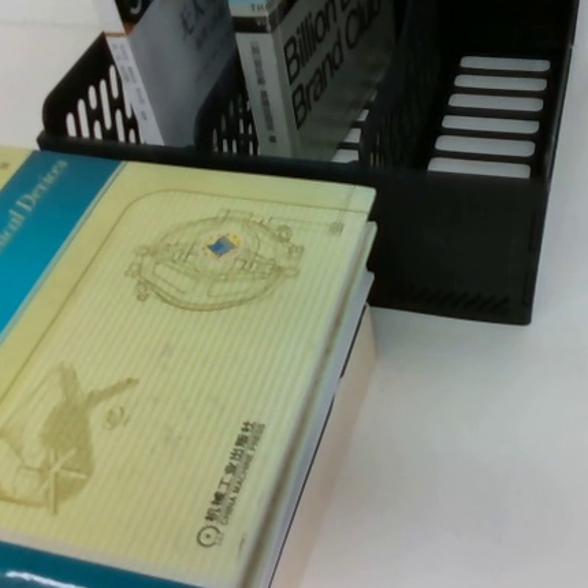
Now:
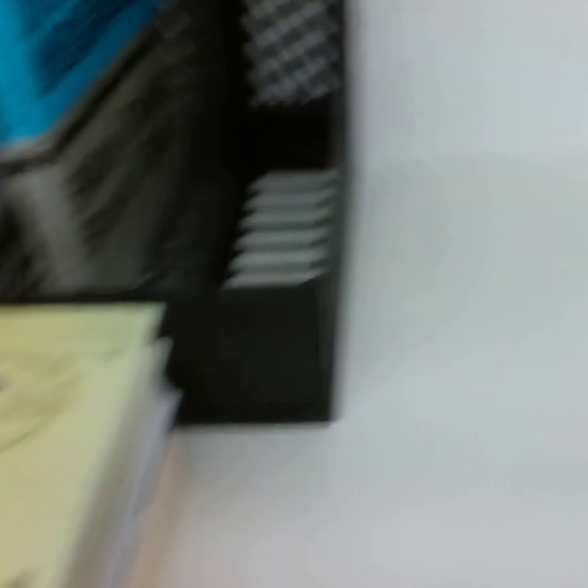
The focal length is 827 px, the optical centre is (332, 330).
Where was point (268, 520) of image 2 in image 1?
[451, 409]
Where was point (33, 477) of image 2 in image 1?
[259, 337]
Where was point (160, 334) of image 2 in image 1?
[369, 217]
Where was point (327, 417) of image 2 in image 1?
[525, 317]
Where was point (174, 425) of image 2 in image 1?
[365, 306]
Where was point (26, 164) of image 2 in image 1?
[255, 22]
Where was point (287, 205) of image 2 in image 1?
[497, 89]
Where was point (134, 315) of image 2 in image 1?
[356, 191]
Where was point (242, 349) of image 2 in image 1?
[448, 237]
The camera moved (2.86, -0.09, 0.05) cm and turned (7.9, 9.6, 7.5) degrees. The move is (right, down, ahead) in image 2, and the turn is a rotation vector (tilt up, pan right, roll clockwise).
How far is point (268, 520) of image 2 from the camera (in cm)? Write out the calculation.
Same point in image 1: (451, 409)
Lens distortion: small
Corrected for the turn = (451, 409) rotated by (-7.9, -9.6, -7.5) degrees = (330, 517)
Disparity in x = 330 − 268 = 62 px
Pixels from centre = 330 − 332 = -2 px
Depth = (focal length × move right − pixels from centre × move ahead) / disparity = (827 × 2.86 − (-2) × 0.05) / 62 = (2365.22 − (-0.1)) / 62 = 2365.32 / 62 = 38.2 cm
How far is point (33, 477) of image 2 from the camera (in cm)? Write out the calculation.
Same point in image 1: (259, 337)
Lens distortion: small
Corrected for the turn = (259, 337) rotated by (-7.9, -9.6, -7.5) degrees = (124, 473)
Disparity in x = 124 − 33 = 91 px
Pixels from centre = 124 − 332 = -208 px
Depth = (focal length × move right − pixels from centre × move ahead) / disparity = (827 × 2.86 − (-208) × 0.05) / 91 = (2365.22 − (-10.4)) / 91 = 2375.62 / 91 = 26.1 cm
